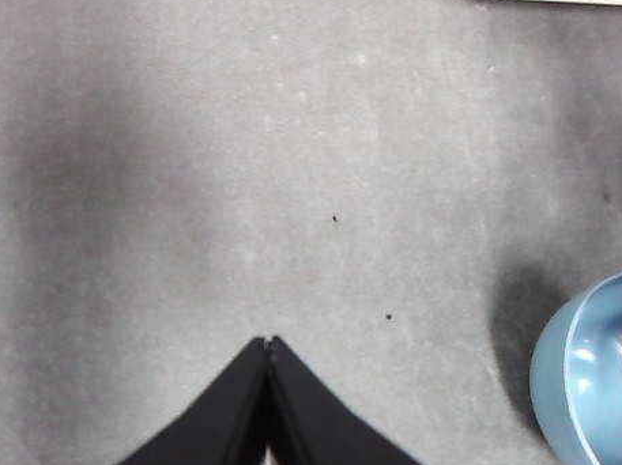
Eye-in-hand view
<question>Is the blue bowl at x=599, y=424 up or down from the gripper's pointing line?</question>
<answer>down</answer>
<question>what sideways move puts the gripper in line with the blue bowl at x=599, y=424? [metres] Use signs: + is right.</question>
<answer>0.185</answer>
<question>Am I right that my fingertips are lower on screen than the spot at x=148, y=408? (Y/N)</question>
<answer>N</answer>
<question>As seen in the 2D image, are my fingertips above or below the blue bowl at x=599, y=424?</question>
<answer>above</answer>
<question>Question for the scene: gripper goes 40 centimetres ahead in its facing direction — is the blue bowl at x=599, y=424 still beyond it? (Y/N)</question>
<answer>N</answer>
